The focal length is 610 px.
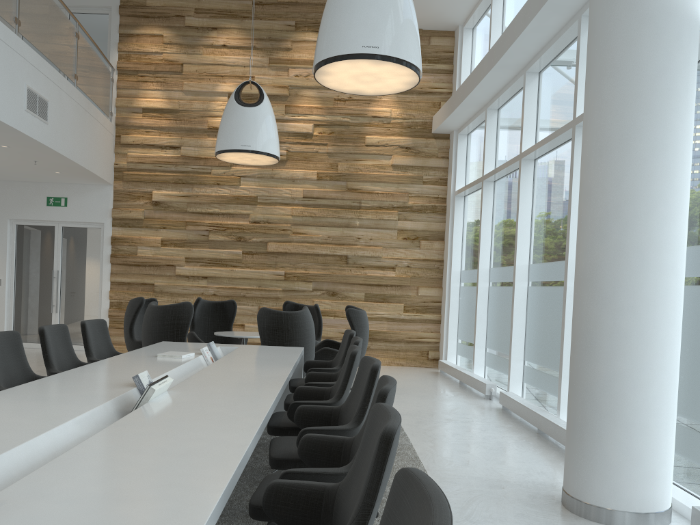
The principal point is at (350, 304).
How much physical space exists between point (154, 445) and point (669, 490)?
316cm

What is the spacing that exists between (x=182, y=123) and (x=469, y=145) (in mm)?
5228

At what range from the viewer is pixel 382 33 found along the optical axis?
448cm

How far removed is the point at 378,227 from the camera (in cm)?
1112

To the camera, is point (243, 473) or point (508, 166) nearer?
point (243, 473)

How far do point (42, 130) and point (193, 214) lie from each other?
3.51 metres

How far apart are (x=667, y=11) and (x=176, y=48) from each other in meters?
9.48

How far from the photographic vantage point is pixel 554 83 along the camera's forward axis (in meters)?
7.13

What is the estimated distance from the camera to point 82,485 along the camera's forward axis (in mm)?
1892

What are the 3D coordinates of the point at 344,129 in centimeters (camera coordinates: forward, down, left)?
(1109, -320, 9)

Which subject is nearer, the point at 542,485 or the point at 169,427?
the point at 169,427

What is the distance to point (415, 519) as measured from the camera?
4.06ft

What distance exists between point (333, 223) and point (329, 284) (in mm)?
1117

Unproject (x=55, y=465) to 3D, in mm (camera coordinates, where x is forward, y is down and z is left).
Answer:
(2077, 550, 1008)

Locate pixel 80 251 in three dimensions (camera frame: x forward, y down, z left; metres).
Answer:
(11.35, -0.98, 5.05)

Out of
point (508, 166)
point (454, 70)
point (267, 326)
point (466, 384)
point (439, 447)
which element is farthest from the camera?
point (454, 70)

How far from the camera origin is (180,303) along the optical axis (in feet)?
22.9

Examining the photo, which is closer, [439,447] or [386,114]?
[439,447]

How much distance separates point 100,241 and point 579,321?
9.71 m

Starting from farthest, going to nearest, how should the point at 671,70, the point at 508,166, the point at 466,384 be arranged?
the point at 466,384 → the point at 508,166 → the point at 671,70

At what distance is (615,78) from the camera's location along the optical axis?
12.3 ft

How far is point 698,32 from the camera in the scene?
12.3 ft

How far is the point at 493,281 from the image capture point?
9.09 meters
